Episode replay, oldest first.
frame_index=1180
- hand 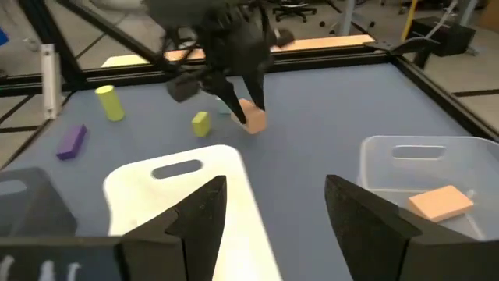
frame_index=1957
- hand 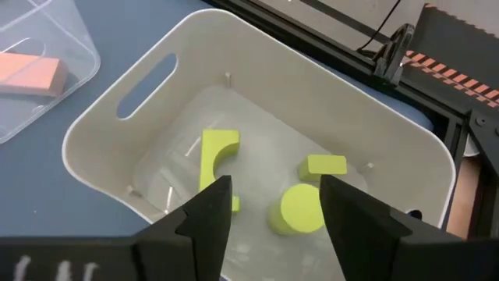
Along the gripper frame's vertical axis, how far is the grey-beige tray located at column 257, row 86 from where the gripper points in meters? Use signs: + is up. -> 0.025
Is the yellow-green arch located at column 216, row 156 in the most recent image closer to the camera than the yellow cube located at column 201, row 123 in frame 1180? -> yes
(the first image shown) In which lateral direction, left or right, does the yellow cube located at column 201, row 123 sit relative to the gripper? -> left
